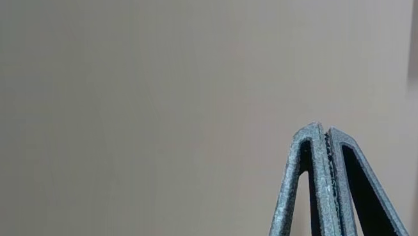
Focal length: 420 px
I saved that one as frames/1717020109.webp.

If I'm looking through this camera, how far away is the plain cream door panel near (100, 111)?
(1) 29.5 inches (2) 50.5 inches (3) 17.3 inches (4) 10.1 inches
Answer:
(3) 17.3 inches
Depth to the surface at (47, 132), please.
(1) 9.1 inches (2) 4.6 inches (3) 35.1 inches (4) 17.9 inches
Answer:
(4) 17.9 inches
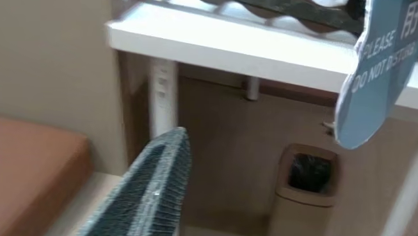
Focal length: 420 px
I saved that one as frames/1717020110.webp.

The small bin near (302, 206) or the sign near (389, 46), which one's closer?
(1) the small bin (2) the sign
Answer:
(2) the sign
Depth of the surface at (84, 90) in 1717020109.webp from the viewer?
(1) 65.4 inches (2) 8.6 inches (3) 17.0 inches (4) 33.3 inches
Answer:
(3) 17.0 inches
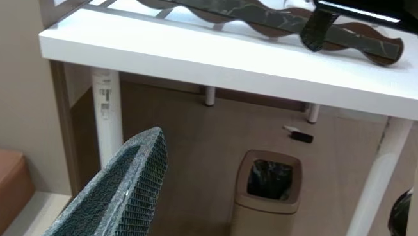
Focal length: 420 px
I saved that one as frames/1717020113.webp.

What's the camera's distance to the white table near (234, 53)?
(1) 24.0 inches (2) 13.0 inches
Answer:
(1) 24.0 inches
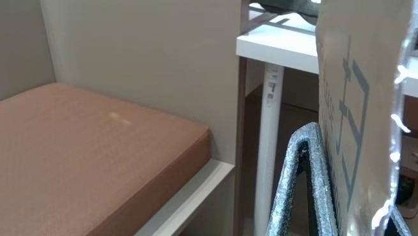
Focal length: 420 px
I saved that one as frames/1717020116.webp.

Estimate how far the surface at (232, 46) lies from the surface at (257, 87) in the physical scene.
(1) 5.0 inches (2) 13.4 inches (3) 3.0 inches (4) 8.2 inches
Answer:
(1) 5.0 inches
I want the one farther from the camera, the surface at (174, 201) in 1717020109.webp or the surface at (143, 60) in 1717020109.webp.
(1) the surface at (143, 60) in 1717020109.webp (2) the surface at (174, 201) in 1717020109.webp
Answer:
(2) the surface at (174, 201) in 1717020109.webp
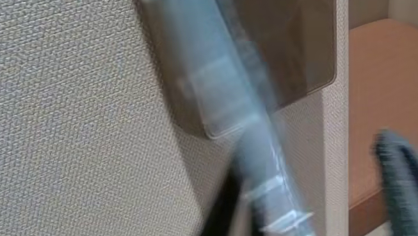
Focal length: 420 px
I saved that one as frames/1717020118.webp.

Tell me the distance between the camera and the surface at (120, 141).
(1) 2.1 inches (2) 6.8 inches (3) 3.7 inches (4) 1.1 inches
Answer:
(2) 6.8 inches
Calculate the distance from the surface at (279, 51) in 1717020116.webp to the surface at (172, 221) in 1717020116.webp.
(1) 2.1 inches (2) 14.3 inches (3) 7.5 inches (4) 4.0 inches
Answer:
(2) 14.3 inches
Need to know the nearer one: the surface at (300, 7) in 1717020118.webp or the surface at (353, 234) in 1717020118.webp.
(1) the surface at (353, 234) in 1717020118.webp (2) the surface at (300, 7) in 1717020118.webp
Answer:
(2) the surface at (300, 7) in 1717020118.webp
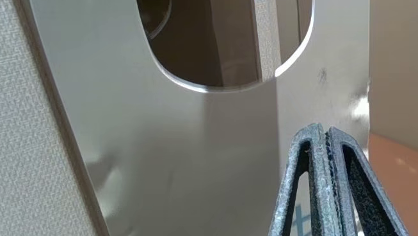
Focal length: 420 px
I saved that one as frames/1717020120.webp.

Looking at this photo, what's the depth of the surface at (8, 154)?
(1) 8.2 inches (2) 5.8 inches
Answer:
(2) 5.8 inches
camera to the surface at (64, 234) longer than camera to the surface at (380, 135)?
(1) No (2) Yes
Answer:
(1) No
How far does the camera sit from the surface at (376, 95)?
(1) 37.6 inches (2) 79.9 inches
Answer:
(1) 37.6 inches
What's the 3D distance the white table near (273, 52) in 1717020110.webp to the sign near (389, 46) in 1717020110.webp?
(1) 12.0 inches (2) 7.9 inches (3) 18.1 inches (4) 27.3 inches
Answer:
(3) 18.1 inches
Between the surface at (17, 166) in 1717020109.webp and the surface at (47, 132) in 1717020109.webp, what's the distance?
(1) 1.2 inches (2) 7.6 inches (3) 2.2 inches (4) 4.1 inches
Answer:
(3) 2.2 inches
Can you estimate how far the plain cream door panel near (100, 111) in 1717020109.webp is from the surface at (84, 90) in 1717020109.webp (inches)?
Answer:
1.0 inches.
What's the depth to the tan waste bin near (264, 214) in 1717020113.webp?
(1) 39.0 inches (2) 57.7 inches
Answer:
(1) 39.0 inches
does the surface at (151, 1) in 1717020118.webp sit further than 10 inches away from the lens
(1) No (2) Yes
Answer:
(1) No
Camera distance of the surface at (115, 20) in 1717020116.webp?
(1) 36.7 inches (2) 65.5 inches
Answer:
(1) 36.7 inches
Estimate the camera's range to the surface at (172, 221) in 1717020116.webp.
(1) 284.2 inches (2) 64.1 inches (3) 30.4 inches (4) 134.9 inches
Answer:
(3) 30.4 inches
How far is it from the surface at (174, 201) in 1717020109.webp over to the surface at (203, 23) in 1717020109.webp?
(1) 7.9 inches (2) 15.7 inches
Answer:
(1) 7.9 inches
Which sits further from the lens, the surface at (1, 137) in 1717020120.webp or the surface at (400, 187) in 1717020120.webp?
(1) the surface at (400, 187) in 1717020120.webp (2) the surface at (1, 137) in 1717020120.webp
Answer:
(1) the surface at (400, 187) in 1717020120.webp
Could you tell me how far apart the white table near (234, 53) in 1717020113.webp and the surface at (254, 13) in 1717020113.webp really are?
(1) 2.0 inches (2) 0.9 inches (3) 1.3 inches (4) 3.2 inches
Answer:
(4) 3.2 inches
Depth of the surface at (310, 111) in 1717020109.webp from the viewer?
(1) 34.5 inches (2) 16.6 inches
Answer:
(2) 16.6 inches
